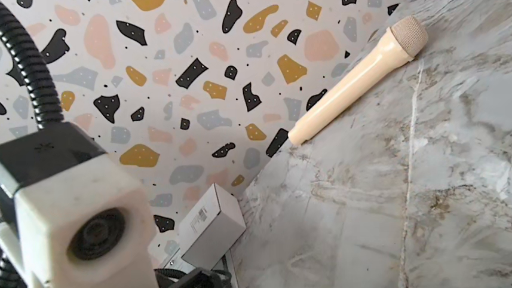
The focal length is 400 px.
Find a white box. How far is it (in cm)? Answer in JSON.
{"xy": [209, 230], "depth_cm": 58.3}
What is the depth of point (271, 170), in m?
0.644
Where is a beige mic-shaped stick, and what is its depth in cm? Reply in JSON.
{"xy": [404, 39], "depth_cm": 49.2}
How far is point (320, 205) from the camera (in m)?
0.494
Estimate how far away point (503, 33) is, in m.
0.424
